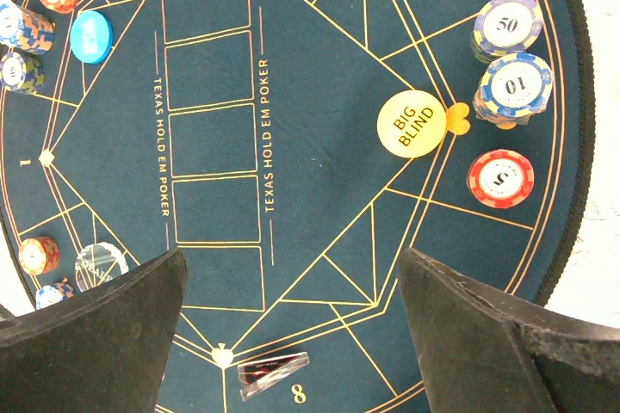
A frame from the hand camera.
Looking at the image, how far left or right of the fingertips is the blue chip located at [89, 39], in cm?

left 20.2

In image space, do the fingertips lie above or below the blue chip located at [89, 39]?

below

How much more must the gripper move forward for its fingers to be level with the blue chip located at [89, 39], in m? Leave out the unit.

0.286

